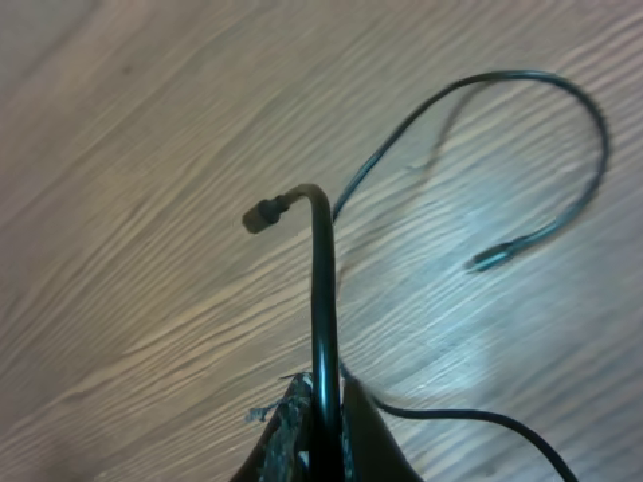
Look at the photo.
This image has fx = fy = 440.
Operator: How much more depth does the spot at (508, 28) have than the spot at (572, 324)? I need it in m. Roughly is fine.
Robot: 0.05
Operator: nearer the camera? the spot at (270, 432) or the spot at (89, 191)
Robot: spot at (270, 432)
Operator: Is the spot at (152, 330) more distant from the camera than 0.91 m? Reply YES or NO.
Robot: NO
Operator: Which is at a greater distance from the camera, the spot at (200, 419) or the spot at (412, 391)?
Robot: spot at (200, 419)
Operator: Estimate the real-world distance between the spot at (89, 191) and the spot at (152, 330). I need it in m. Roughly is fine.
Robot: 0.17
Operator: The spot at (572, 324) from the spot at (270, 432), distance? I need it in m. Roughly is fine.
Robot: 0.25
